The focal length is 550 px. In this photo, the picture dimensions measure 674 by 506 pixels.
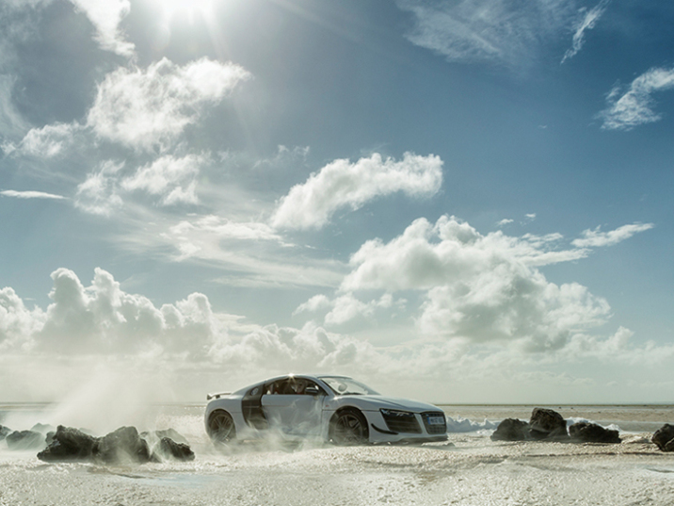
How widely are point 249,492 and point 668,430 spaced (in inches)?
257

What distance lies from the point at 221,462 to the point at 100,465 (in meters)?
1.57

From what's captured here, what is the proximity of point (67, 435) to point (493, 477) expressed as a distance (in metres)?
5.42

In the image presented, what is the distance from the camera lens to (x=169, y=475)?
231 inches

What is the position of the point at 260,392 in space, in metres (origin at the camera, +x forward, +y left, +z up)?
(10.77, 1.49, -2.73)

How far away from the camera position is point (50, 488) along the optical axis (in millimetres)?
4750

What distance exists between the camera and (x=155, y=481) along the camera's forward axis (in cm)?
528

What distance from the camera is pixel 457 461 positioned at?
6128 millimetres

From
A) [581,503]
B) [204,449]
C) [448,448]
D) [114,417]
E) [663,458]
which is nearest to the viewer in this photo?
[581,503]

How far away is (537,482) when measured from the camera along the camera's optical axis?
464 cm

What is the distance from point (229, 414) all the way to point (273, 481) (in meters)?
5.86

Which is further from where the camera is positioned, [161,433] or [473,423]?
[473,423]

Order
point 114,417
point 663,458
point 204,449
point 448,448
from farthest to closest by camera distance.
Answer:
point 114,417
point 204,449
point 448,448
point 663,458

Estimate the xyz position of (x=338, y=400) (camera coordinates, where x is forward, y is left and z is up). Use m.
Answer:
(9.82, -0.03, -2.65)

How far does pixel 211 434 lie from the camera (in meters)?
11.1

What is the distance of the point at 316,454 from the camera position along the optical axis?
292 inches

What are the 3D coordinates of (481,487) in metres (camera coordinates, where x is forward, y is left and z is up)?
(4.57, -1.20, -1.95)

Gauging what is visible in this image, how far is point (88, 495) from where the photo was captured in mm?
4453

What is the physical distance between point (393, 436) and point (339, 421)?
1.03 m

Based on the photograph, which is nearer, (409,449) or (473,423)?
(409,449)

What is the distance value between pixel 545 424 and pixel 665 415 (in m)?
16.5

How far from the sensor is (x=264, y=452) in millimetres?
8849

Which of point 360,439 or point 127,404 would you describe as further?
point 127,404
